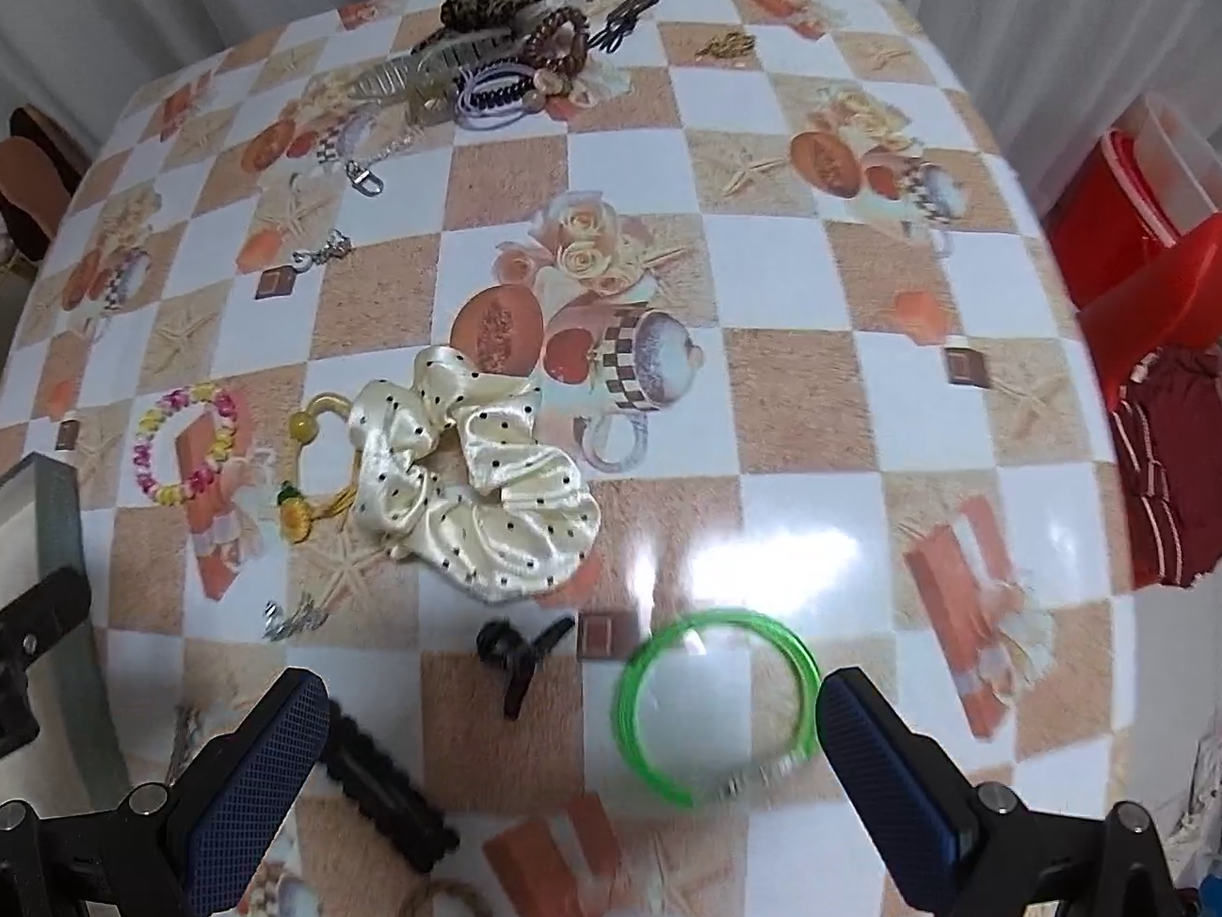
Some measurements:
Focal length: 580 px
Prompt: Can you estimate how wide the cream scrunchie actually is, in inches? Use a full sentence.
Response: Measured across, the cream scrunchie comes to 4.0 in.

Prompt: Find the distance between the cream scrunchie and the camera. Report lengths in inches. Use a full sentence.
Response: The cream scrunchie lies at roughly 8.2 in from the camera.

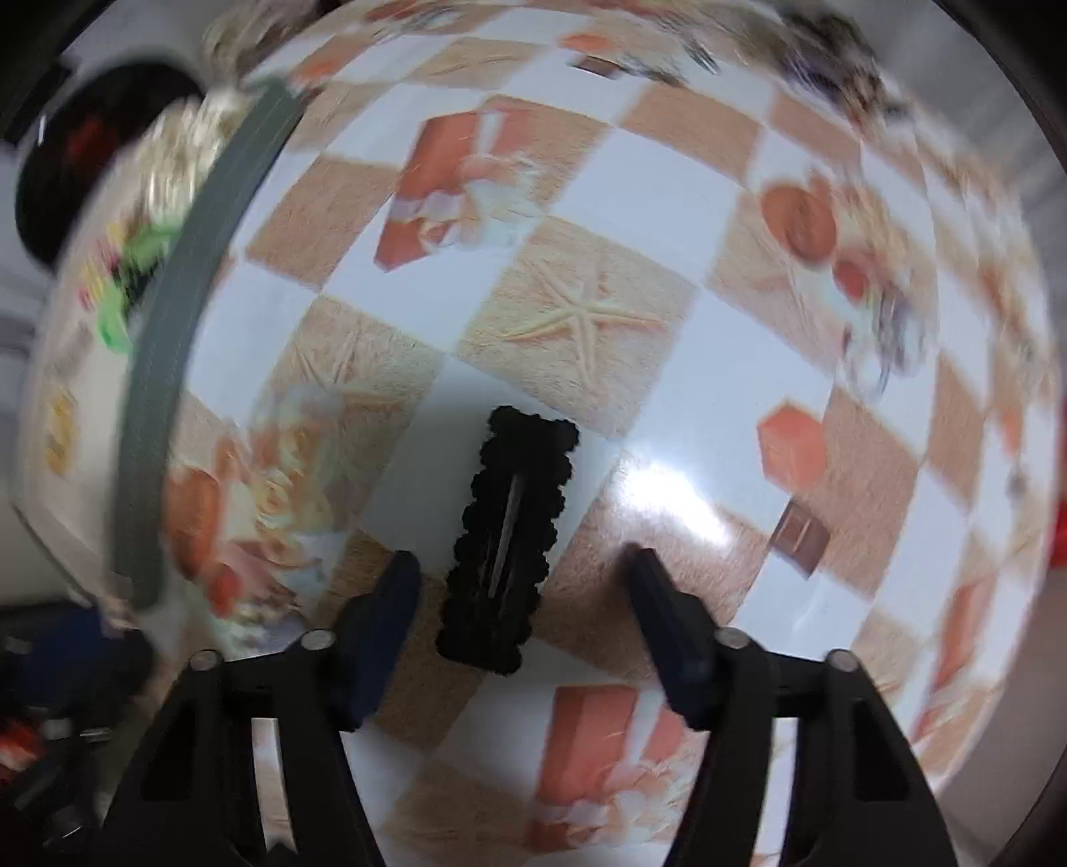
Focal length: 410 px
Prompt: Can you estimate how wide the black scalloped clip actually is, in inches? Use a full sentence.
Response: Measured across, the black scalloped clip comes to 1.1 in.

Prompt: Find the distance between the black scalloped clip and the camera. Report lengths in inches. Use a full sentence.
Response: The black scalloped clip lies at roughly 5.0 in from the camera.

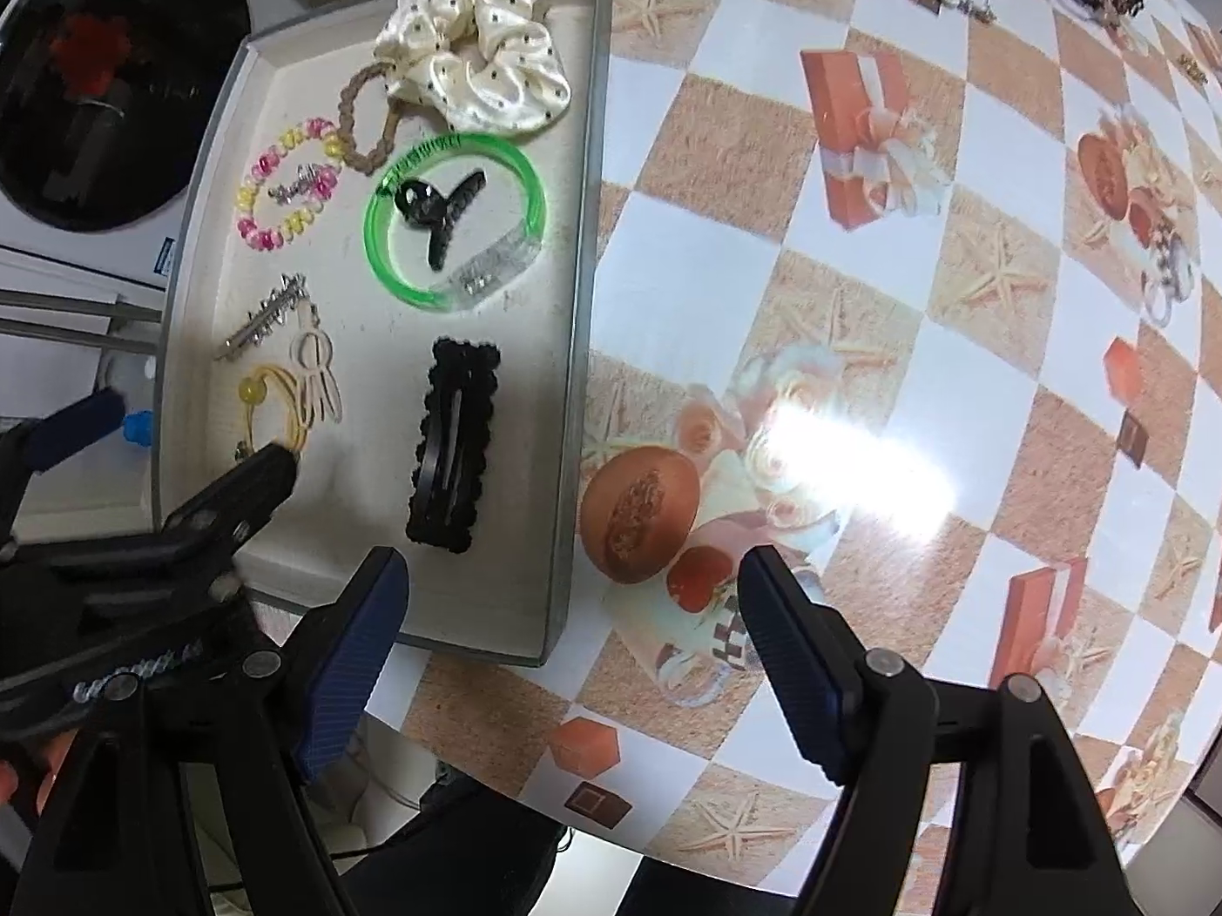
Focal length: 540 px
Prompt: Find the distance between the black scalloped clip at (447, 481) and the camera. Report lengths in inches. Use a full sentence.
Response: The black scalloped clip at (447, 481) lies at roughly 8.1 in from the camera.

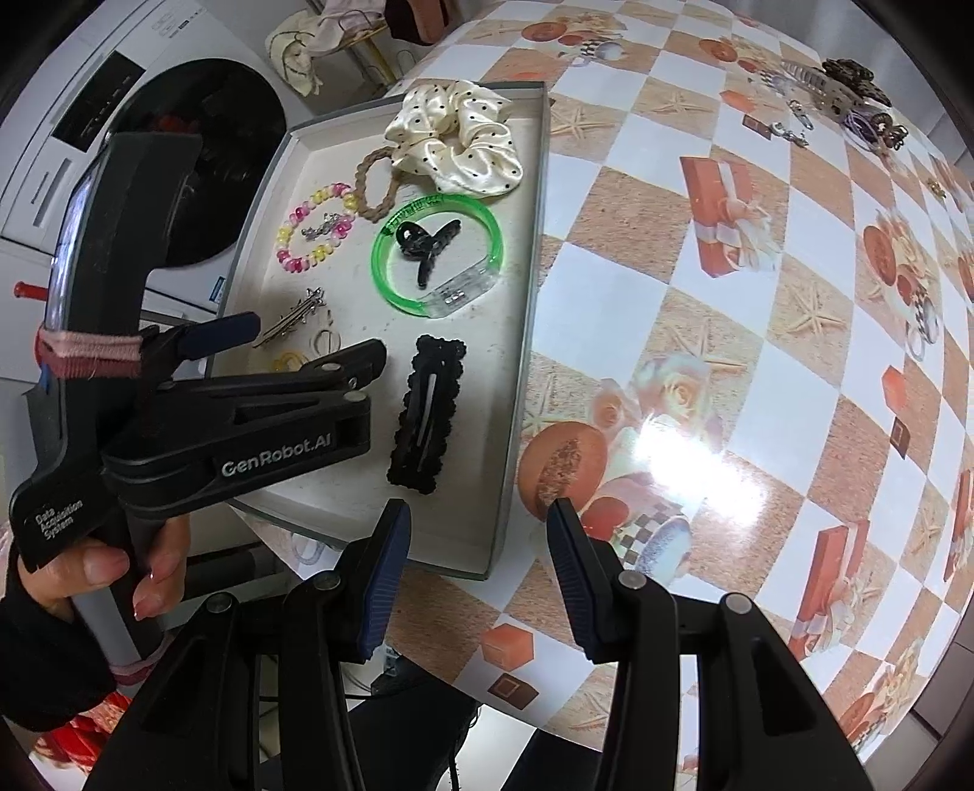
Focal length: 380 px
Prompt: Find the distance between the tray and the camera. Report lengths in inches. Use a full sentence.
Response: The tray lies at roughly 8.3 in from the camera.

